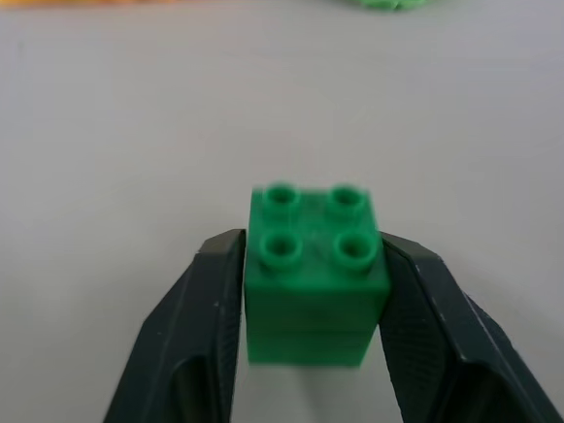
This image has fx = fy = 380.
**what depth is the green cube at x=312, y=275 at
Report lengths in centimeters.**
About 8.1 centimeters.

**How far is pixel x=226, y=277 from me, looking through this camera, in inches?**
About 2.8 inches.

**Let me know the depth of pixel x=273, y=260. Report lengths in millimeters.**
About 80 millimeters.

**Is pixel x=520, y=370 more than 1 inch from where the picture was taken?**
Yes.

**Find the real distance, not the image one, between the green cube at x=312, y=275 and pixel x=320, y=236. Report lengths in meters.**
About 0.011 meters.

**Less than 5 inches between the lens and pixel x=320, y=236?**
Yes.

